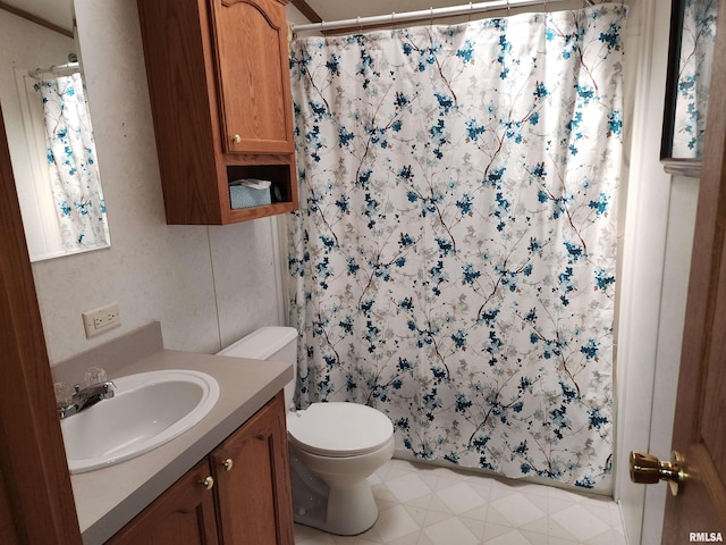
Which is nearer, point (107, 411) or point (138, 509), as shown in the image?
point (138, 509)

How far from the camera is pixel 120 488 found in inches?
36.1

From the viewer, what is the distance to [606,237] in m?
1.91

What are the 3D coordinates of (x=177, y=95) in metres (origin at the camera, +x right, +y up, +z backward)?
(-0.60, 0.57, -1.53)

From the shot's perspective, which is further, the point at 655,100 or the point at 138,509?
the point at 655,100

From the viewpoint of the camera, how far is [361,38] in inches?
81.4

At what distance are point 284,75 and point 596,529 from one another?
2.19 m

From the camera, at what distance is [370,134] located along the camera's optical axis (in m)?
2.14

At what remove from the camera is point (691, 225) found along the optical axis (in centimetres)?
109

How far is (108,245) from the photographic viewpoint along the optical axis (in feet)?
4.75

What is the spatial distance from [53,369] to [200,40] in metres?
1.04

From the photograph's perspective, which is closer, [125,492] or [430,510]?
[125,492]

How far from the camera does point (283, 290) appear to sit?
242 cm

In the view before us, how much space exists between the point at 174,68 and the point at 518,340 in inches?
67.2

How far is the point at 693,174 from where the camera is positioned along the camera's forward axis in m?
1.02

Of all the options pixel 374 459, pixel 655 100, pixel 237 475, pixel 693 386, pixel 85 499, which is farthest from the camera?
pixel 374 459

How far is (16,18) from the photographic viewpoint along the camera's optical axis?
1.19 meters

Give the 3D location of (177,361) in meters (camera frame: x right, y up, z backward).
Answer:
(-0.59, -0.29, -1.52)

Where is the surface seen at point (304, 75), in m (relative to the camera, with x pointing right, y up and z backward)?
(-0.27, 0.90, -2.17)

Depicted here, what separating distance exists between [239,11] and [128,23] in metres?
0.35

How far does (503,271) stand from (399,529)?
3.82 ft

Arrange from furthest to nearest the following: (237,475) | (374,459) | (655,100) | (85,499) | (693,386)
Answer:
(374,459)
(655,100)
(237,475)
(85,499)
(693,386)

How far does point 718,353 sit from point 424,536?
5.47 ft
